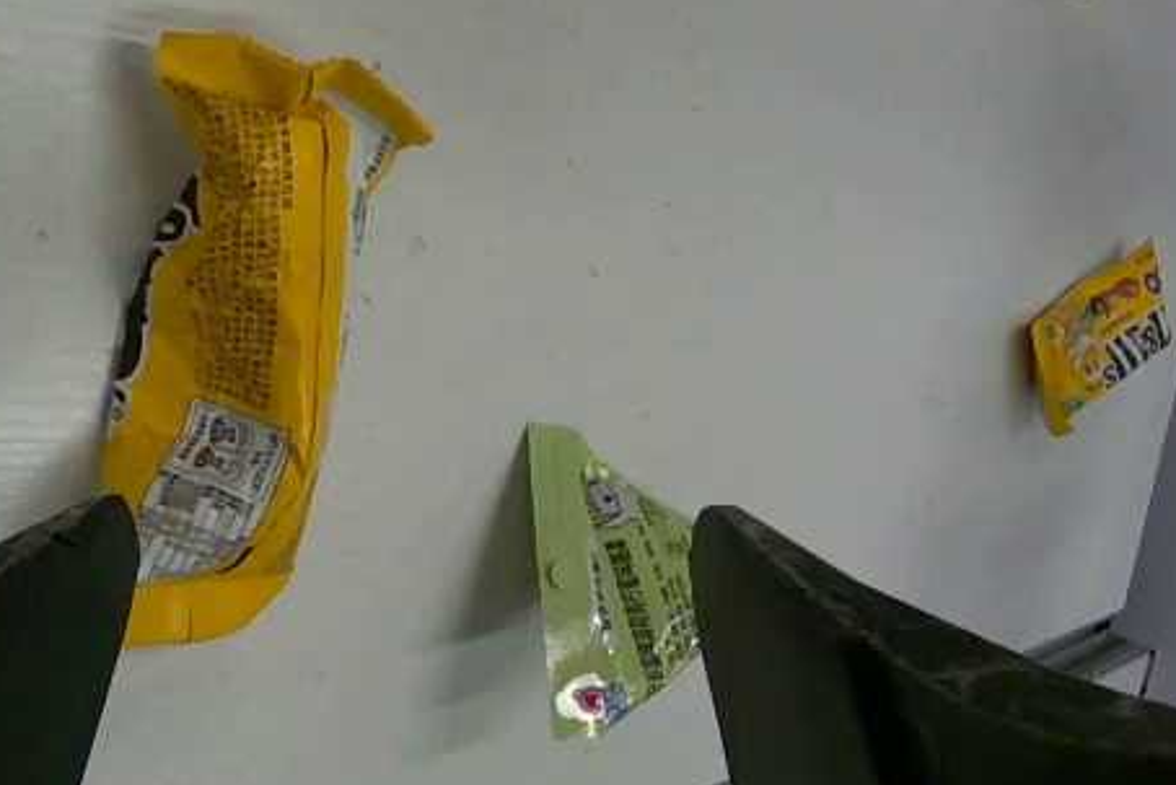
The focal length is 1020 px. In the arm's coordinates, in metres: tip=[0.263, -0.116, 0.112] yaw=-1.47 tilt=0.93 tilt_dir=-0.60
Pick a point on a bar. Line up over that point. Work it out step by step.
Bar: at (237, 325)
Where the gripper would land: (165, 426)
Offset right in the image ≈ 0.010 m
Offset up in the image ≈ 0.022 m
Image right, in the arm's axes = (cos(yaw), sin(yaw)) = (cos(-1.47), sin(-1.47)) = (0.101, -0.995)
Image up, in the arm's axes = (-sin(yaw), cos(yaw)) = (0.995, 0.101)
Move = offset right × image right + offset up × image up = 0.010 × (0.101, -0.995) + 0.022 × (0.995, 0.101) = (0.023, -0.008) m
Target = tip + move = (0.263, -0.116) + (0.023, -0.008) = (0.286, -0.124) m
Distance to move = √(0.023² + (-0.008)²) = 0.024 m
Already lined up (within 0.02 m)? 0.024 ≥ 0.02, so no
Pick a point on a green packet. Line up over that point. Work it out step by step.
Green packet: at (607, 571)
Where the gripper would land: (165, 426)
Offset right in the image ≈ 0.126 m
Offset up in the image ≈ -0.061 m
Image right, in the arm's axes = (cos(yaw), sin(yaw)) = (cos(-1.47), sin(-1.47)) = (0.101, -0.995)
Image up, in the arm's axes = (-sin(yaw), cos(yaw)) = (0.995, 0.101)
Move = offset right × image right + offset up × image up = 0.126 × (0.101, -0.995) + (-0.061) × (0.995, 0.101) = (-0.048, -0.132) m
Target = tip + move = (0.263, -0.116) + (-0.048, -0.132) = (0.215, -0.248) m
Distance to move = √((-0.048)² + (-0.132)²) = 0.140 m
Already lined up (within 0.02 m)? 0.140 ≥ 0.02, so no
